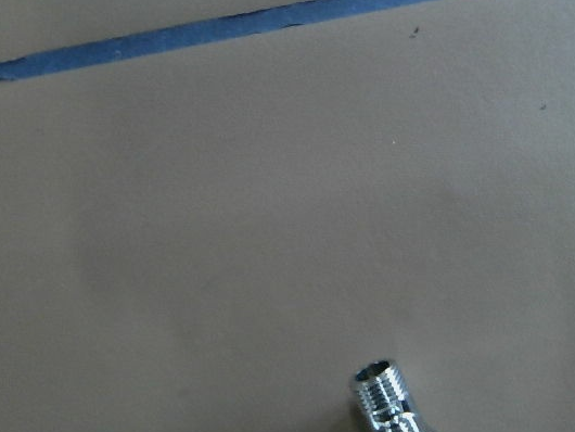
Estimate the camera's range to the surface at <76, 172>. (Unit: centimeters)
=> 22.5 cm
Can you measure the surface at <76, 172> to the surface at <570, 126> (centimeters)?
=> 21.9 cm
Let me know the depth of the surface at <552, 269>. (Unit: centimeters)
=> 21.9 cm
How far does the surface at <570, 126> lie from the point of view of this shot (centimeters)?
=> 21.7 cm
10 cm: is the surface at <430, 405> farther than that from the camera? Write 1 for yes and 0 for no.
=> 1
